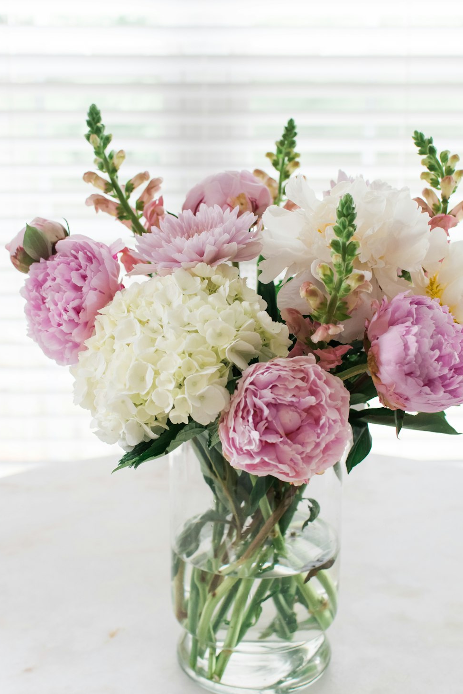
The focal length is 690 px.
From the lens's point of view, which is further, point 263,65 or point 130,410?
point 263,65

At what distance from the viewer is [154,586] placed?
0.89 meters

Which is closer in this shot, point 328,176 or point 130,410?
point 130,410

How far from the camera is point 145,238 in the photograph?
562 mm

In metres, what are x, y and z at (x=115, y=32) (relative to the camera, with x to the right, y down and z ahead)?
(-0.33, -0.88, 1.95)

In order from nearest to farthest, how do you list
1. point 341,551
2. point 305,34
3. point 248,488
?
1. point 248,488
2. point 341,551
3. point 305,34

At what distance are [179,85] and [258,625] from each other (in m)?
1.67

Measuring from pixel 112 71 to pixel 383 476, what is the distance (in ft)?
4.56

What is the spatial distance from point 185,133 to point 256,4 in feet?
1.32

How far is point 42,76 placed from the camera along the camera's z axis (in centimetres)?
198

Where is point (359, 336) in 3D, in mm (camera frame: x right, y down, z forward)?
(104, -8, 567)

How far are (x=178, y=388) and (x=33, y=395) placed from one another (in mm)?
1691

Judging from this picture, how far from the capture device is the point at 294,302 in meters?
0.56

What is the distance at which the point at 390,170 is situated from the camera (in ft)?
6.73

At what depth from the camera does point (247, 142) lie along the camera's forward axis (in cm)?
202

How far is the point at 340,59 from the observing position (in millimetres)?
1967

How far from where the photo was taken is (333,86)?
78.4 inches

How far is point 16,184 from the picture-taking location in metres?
2.05

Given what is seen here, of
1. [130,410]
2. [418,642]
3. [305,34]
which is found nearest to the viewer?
[130,410]

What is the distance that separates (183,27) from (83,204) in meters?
0.57

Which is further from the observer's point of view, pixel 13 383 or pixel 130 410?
pixel 13 383

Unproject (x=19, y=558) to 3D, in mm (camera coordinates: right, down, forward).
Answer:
(-289, 289, 947)

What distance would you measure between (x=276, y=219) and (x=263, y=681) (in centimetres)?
45
